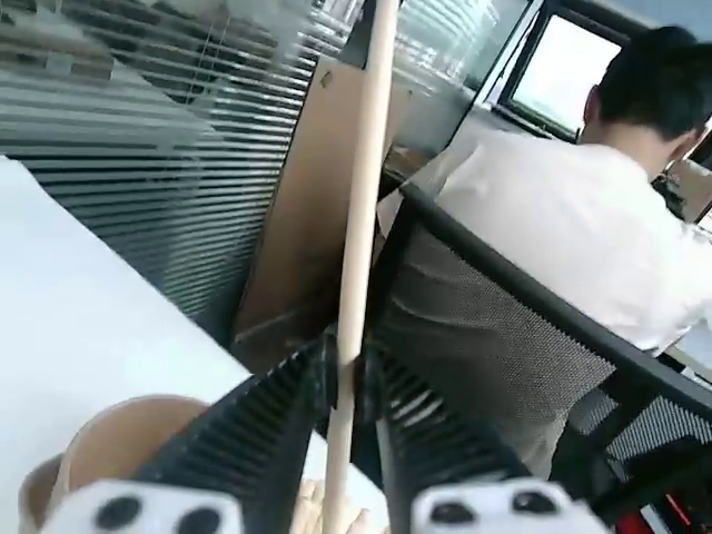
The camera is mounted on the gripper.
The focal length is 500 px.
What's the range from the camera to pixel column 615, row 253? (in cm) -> 71.6 centimeters.
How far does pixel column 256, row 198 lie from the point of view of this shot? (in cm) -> 114.5 centimeters.
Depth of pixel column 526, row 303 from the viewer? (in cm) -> 65.6 centimeters.
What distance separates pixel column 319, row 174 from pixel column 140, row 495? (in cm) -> 112.5 centimeters.
